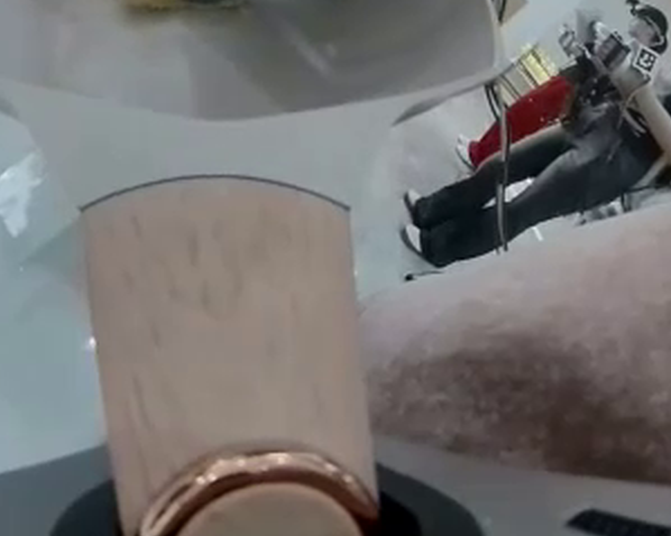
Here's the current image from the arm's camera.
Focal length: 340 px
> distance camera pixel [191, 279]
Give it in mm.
60 millimeters
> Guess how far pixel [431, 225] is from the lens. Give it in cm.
180.4 centimeters
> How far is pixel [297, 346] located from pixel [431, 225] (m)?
1.828 meters
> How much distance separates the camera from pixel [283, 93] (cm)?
19.8 centimeters
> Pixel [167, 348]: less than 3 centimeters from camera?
No
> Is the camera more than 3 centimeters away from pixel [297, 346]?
Yes
